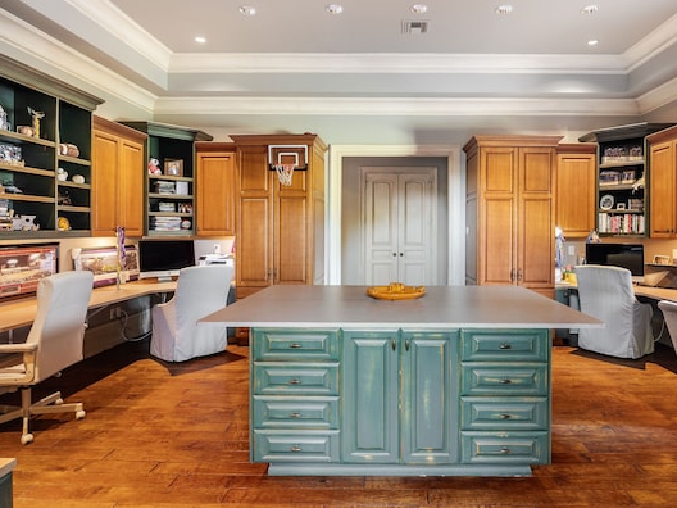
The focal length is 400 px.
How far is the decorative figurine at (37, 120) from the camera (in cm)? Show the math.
Opposite edges: (31, 107), (36, 138)
Physical span: about 25.5 cm
Apparent span = sqrt((36 - 31)^2 + (138 - 107)^2) = 31 px
Depth = focal length * physical span / apparent span = 400 * 25.5 / 31 = 329.0 cm
